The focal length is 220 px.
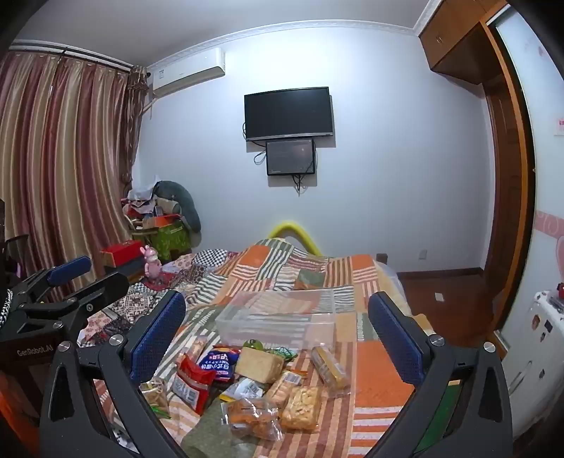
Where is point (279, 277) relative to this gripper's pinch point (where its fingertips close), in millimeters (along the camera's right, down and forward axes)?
(16, 141, 742)

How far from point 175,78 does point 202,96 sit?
0.389 meters

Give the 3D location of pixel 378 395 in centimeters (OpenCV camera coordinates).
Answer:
(16.3, 25.6, 24.5)

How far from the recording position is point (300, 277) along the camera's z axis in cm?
85.7

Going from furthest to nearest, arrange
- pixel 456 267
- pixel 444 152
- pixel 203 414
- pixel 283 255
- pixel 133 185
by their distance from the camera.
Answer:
pixel 133 185, pixel 456 267, pixel 444 152, pixel 283 255, pixel 203 414

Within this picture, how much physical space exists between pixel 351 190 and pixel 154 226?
166.1 centimetres

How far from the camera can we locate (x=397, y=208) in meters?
1.646

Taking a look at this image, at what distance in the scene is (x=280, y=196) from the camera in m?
1.838

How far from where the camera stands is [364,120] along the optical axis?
4.984 feet

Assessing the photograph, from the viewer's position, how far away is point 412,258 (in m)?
1.716

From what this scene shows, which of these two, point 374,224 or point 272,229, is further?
point 272,229

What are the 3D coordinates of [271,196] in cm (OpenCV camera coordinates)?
(-3.4, -32.2, 185.5)

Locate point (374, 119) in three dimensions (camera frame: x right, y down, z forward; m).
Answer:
(0.824, -0.955, 1.497)

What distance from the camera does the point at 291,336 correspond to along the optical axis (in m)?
0.409

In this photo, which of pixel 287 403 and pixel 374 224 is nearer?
pixel 287 403

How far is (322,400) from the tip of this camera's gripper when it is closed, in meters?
0.255

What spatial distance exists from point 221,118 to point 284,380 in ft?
6.647

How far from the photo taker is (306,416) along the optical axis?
8.36 inches

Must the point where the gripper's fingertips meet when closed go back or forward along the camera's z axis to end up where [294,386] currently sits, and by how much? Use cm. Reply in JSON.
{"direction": "forward", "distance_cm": 15.6}

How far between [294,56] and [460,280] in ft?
8.636

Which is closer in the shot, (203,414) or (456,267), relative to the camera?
(203,414)

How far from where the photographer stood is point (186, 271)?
4.244ft

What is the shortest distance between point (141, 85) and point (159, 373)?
8.799ft

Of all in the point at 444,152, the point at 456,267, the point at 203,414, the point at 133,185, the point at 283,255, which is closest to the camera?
the point at 203,414

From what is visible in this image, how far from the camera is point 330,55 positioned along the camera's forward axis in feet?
4.612

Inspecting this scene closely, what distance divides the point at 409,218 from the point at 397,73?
1.349 meters

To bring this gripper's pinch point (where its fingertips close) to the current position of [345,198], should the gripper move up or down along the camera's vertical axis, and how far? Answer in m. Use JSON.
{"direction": "up", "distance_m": 0.332}
